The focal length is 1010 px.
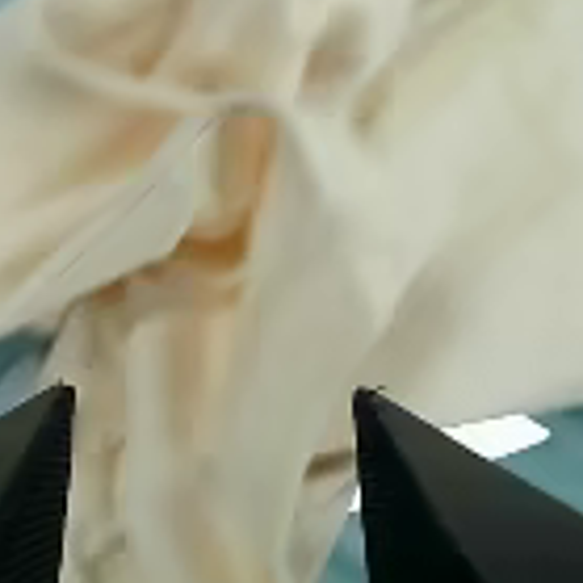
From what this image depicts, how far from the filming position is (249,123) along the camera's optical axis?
1.008 feet

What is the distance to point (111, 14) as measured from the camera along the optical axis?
27.9 cm

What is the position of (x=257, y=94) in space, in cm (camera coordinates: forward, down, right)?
(30.5, -6.0, -1.0)

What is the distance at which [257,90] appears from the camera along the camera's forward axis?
305mm

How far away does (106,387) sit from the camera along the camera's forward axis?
29.8 cm

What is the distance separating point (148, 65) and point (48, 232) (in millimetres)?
59

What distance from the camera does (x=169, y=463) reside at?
1.012 ft

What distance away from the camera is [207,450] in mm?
314

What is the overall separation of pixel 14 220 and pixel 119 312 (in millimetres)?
43

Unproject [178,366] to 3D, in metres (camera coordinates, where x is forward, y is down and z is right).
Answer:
(0.307, 0.023, -0.035)

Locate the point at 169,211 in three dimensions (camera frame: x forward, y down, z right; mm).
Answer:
(292, -23, -35)

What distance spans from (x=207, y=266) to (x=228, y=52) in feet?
0.215

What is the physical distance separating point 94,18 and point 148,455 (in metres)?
0.129

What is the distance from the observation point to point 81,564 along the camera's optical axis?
30.2 centimetres

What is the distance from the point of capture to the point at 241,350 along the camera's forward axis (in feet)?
1.037

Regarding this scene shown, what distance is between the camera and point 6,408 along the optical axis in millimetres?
279

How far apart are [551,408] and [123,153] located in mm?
197

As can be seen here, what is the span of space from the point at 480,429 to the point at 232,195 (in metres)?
0.137
